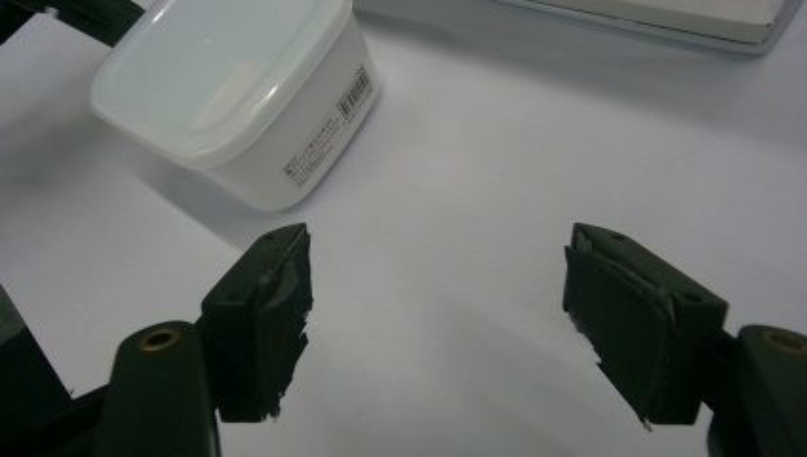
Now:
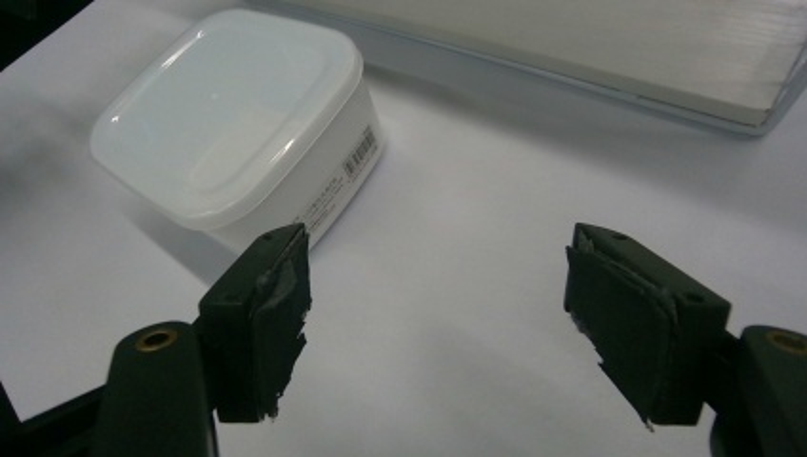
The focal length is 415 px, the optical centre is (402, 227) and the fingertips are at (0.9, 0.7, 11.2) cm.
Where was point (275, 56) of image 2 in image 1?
out of view
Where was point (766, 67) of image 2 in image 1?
out of view
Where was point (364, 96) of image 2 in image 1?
[356, 37]
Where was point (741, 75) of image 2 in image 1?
out of view
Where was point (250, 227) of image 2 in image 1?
[245, 165]
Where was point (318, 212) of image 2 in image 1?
[315, 153]
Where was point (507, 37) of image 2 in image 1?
out of view
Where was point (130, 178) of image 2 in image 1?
[128, 124]
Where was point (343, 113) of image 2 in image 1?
[332, 52]
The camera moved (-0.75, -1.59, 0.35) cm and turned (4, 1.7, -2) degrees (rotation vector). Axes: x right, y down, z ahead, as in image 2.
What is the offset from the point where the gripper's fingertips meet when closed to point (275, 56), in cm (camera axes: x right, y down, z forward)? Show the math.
Same point in image 1: out of view, so can't triangulate
Depth ≈ 19.8 cm
Right of the camera = (x - centre x) · depth / focal length = (275 - 402) · 19.8 / 415 = -6.1 cm
Down from the camera = (y - centre y) · depth / focal length = (56 - 227) · 19.8 / 415 = -8.2 cm
Offset = (right, down, depth) - fingertips = (-6.1, -8.2, 19.8) - (0.9, 0.7, 11.2) = (-7.0, -8.9, 8.6) cm
Between the fingers? no
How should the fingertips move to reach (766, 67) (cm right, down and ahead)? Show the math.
Same point in image 1: out of view, so can't triangulate
Depth ≈ 18.4 cm
Right of the camera = (x - centre x) · depth / focal length = (766 - 402) · 18.4 / 415 = 16.1 cm
Down from the camera = (y - centre y) · depth / focal length = (67 - 227) · 18.4 / 415 = -7.1 cm
Offset = (right, down, depth) - fingertips = (16.1, -7.1, 18.4) - (0.9, 0.7, 11.2) = (15.2, -7.8, 7.2) cm
Between the fingers? no
